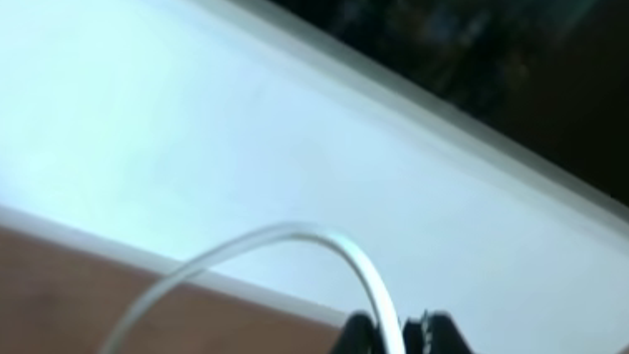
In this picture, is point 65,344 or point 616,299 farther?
point 616,299

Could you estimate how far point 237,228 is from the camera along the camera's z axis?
2.456ft

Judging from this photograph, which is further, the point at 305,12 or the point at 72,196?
the point at 305,12

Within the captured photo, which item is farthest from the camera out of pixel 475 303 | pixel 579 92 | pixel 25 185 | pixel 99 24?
pixel 475 303

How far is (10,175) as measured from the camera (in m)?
0.683

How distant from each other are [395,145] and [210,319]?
0.324m

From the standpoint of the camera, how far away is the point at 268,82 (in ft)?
2.055

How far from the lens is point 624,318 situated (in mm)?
926

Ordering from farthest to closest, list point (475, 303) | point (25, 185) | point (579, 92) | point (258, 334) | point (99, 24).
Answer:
point (475, 303) → point (579, 92) → point (258, 334) → point (25, 185) → point (99, 24)

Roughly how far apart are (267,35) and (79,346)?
387 millimetres

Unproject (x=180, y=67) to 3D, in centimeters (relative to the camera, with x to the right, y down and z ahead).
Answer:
(-14.2, -12.0, 61.3)

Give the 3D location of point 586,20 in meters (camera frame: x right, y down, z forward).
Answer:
(0.413, -0.238, 0.759)

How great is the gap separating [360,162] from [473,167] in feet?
0.509

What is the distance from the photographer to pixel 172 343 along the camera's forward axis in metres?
0.678

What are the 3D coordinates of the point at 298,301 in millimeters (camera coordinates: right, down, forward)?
(-20, 185, 826)

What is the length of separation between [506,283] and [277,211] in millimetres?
394

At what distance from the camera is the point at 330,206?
734 millimetres

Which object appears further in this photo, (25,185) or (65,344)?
(25,185)

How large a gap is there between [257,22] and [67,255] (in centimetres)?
35.9

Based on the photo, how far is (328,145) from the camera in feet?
2.222

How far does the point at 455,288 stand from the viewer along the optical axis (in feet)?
2.764

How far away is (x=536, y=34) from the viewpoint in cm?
77.7

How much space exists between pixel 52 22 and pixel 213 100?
173 mm
